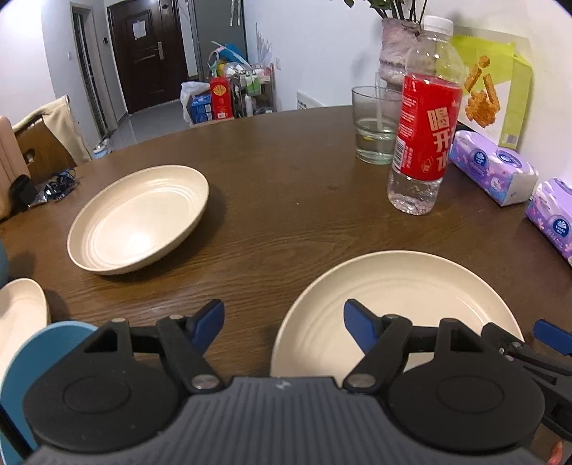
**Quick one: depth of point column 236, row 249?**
10.7in

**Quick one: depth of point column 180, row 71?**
146.9in

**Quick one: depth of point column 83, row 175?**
18.0in

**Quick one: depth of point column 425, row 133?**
8.8in

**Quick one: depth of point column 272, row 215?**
12.2in

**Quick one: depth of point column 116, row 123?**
133.7in

